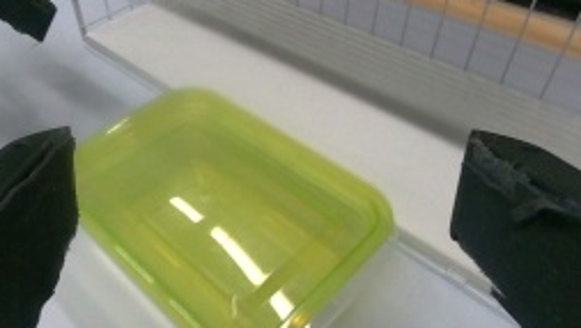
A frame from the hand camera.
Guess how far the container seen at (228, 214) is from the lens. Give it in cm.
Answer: Roughly 28.4 cm.
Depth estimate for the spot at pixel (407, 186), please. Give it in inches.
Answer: Its depth is about 11.6 in.
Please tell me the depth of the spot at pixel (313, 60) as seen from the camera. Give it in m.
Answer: Somewhere near 0.382 m.
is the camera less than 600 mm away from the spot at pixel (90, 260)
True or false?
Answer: True
